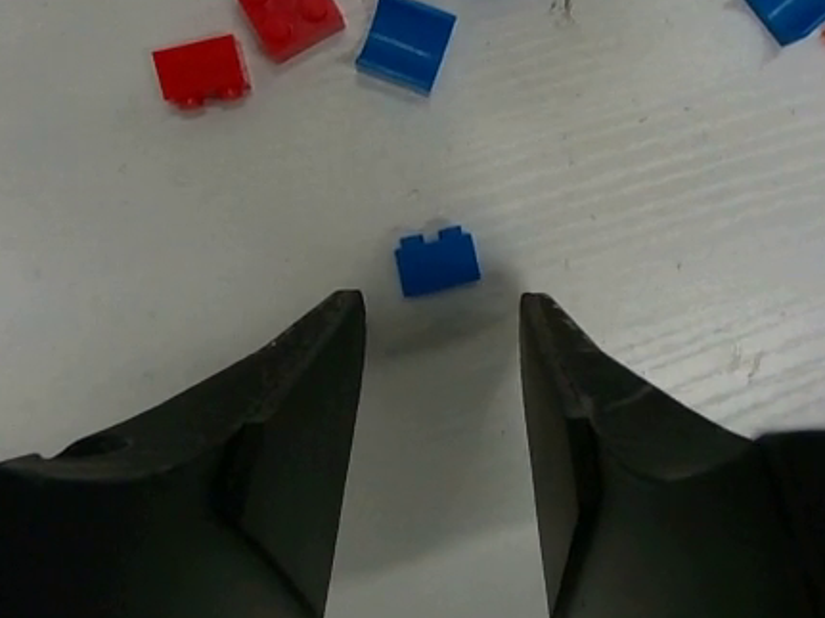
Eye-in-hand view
Whats the length of one of the legos
(in centimetres)
Answer: 1.6 centimetres.
